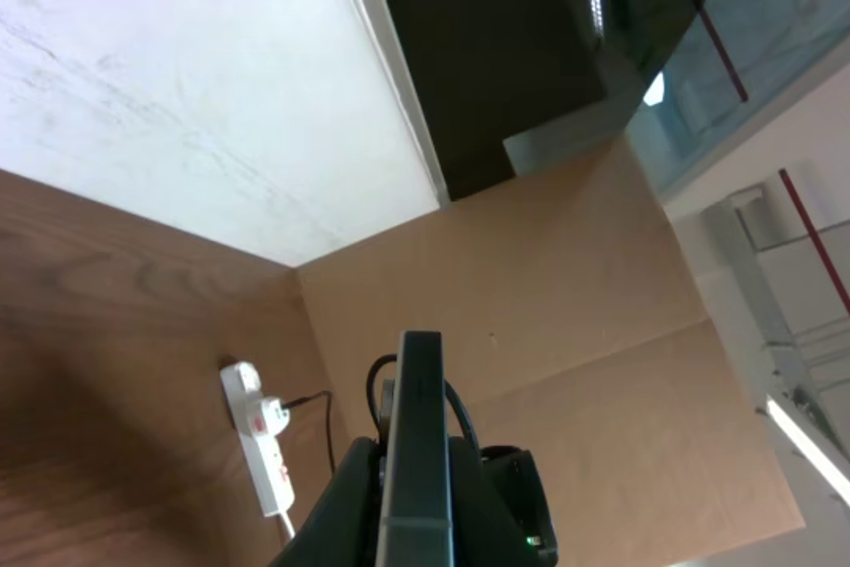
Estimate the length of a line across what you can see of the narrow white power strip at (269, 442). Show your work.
Physical span ≈ 20.7 cm
Edges: (243, 363), (290, 506)
Span in the image = √((290 − 243)² + (506 − 363)²) = 151 px
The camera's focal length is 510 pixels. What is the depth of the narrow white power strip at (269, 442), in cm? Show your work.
Distance from the camera = focal length × physical span / span in the image = 510 × 20.7 / 151 = 69.9 cm
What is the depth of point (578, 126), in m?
1.002
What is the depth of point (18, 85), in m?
0.380
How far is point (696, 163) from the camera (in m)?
2.389
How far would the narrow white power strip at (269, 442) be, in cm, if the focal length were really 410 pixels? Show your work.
Distance from the camera = focal length × physical span / span in the image = 410 × 20.7 / 151 = 56.2 cm
